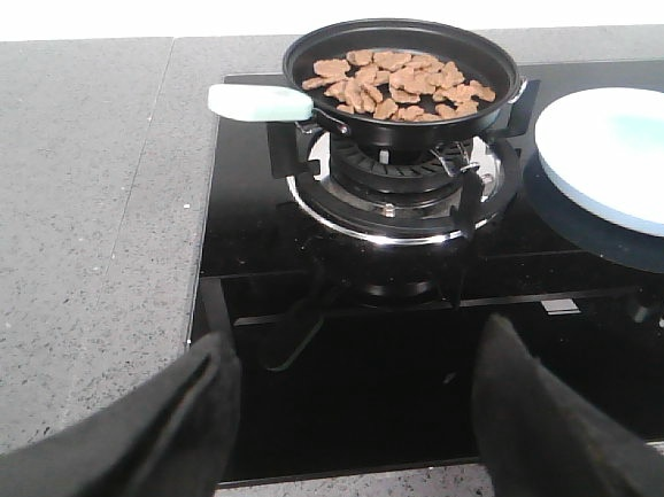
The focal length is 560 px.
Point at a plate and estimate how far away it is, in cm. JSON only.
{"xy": [645, 157], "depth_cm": 47.1}
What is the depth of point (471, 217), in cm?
37.4
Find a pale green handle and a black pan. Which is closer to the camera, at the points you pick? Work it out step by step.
Pale green handle: pixel (238, 102), depth ≈ 29.2 cm
Black pan: pixel (484, 62), depth ≈ 43.0 cm
Compare the depths: 29.2 < 43.0
Closer: pale green handle
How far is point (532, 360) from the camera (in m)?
0.10
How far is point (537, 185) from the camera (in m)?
0.45
